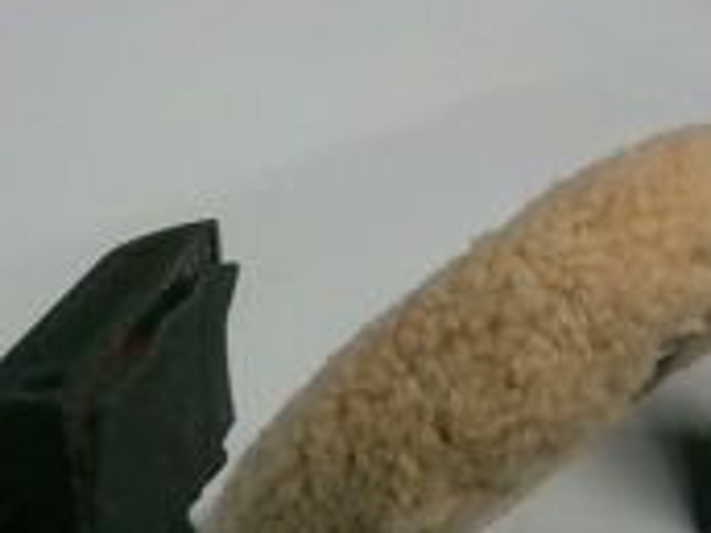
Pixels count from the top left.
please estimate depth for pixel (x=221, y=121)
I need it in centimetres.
34.1 centimetres

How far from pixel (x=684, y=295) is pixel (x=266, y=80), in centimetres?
27.6 centimetres

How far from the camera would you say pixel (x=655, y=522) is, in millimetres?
233 millimetres

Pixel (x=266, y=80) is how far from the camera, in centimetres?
36.8 centimetres

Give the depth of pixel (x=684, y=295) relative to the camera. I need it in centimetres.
11.6 centimetres

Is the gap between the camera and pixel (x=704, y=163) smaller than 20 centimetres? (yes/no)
yes

